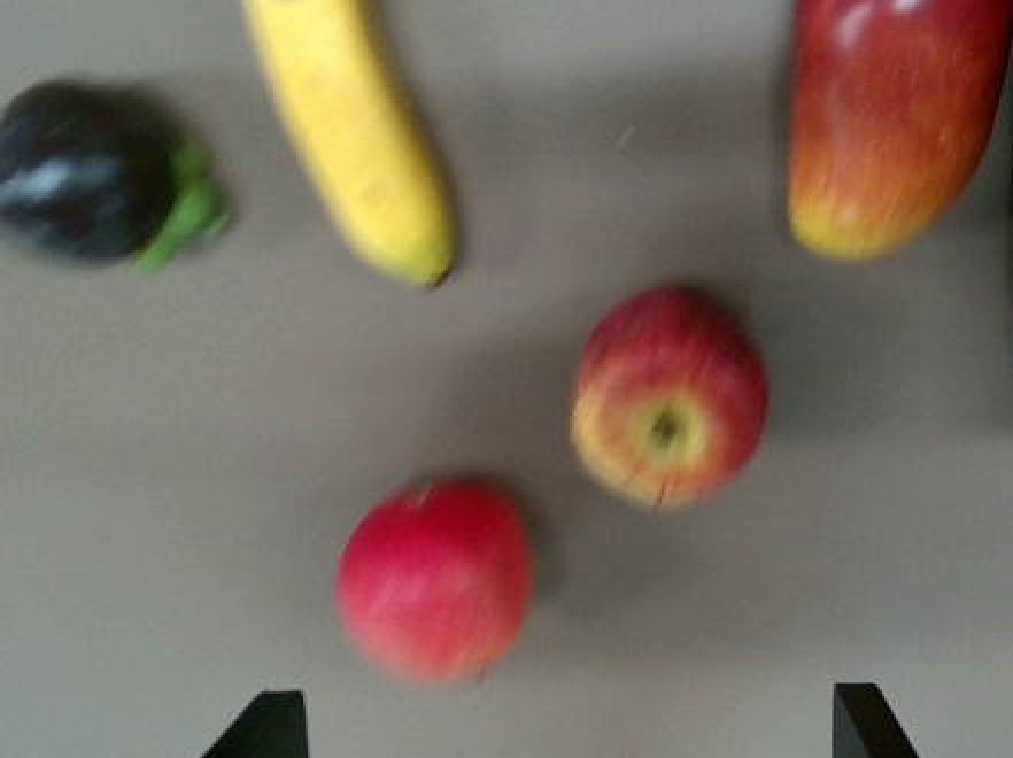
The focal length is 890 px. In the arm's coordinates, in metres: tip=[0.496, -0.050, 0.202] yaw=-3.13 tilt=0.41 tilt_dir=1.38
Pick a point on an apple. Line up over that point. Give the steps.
Apple: pixel (437, 584)
Where the gripper would land: (638, 336)
Error right in the picture ≈ -0.077 m
Error up in the picture ≈ -0.097 m
Picture right, in the arm's axes = (cos(yaw), sin(yaw)) = (cos(-3.13), sin(-3.13)) = (-1.000, -0.012)
Picture up, in the arm's axes = (-sin(yaw), cos(yaw)) = (0.012, -1.000)
Move = error right × picture right + error up × picture up = -0.077 × (-1.000, -0.012) + (-0.097) × (0.012, -1.000) = (0.076, 0.098) m
Goal = tip + move = (0.496, -0.050) + (0.076, 0.098) = (0.572, 0.048) m
Distance to move = √(0.076² + 0.098²) = 0.124 m
Lined up to begin with (within 0.02 m)? 0.124 ≥ 0.02, so no
